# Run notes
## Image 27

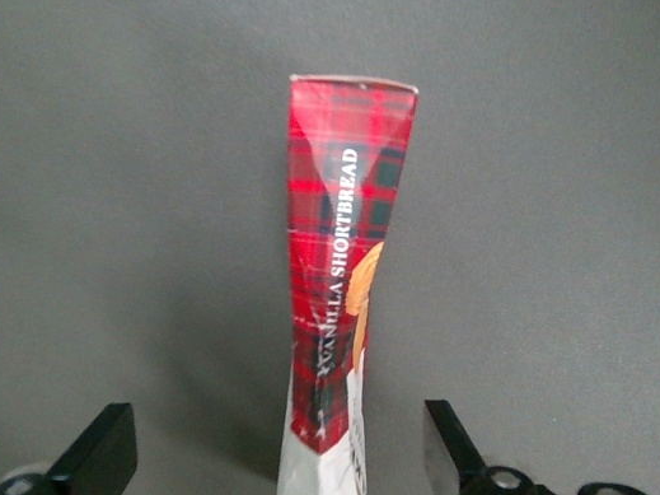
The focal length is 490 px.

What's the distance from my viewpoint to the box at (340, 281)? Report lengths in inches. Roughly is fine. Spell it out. six inches
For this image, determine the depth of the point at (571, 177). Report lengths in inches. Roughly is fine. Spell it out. ten inches
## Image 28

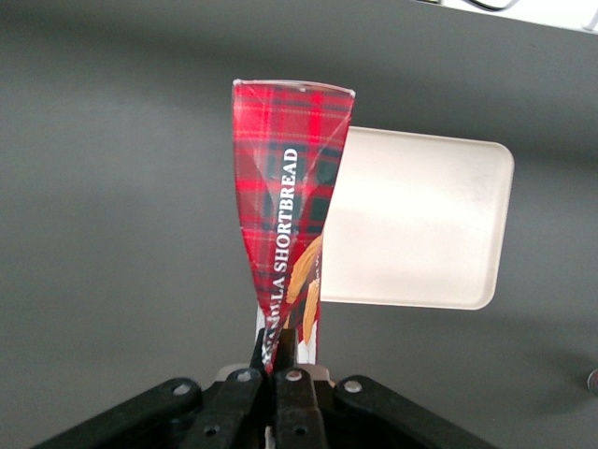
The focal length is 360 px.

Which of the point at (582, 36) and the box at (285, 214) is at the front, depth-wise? the box at (285, 214)
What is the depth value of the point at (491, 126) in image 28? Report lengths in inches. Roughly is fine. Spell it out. twenty-two inches
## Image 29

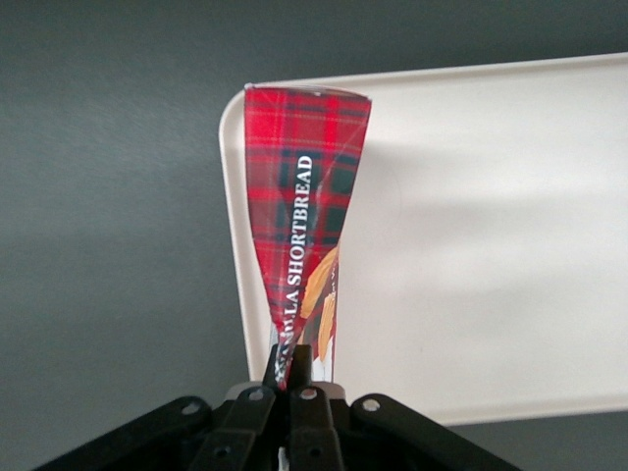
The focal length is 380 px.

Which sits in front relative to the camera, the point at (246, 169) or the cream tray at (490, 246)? the point at (246, 169)
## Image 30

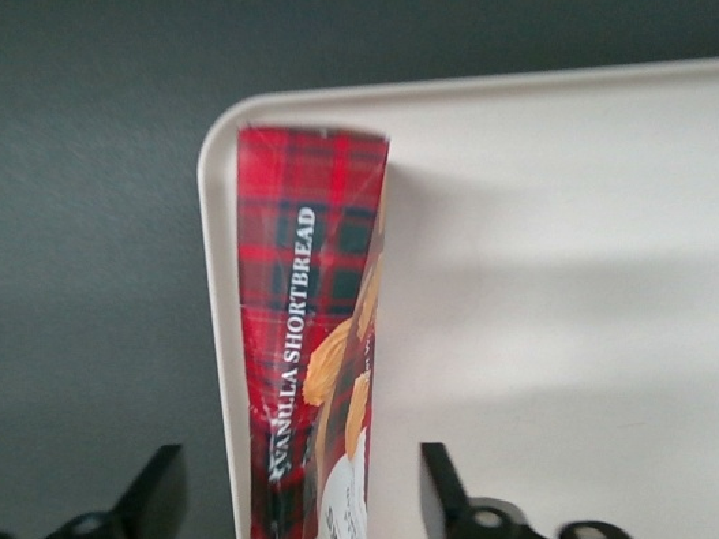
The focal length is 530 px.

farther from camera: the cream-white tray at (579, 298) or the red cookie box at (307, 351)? the cream-white tray
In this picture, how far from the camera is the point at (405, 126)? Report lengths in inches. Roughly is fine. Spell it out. nine inches
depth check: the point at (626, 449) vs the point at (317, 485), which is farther the point at (626, 449)
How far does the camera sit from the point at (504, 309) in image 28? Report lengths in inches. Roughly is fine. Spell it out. twenty-three inches
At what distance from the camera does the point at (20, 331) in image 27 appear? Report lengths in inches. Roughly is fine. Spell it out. ten inches
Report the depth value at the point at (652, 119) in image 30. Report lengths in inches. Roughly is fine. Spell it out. nine inches
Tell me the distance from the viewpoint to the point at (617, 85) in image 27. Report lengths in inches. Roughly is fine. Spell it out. ten inches
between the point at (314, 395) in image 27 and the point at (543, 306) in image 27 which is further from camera the point at (543, 306) in image 27
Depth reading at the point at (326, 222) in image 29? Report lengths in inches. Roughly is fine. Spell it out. five inches
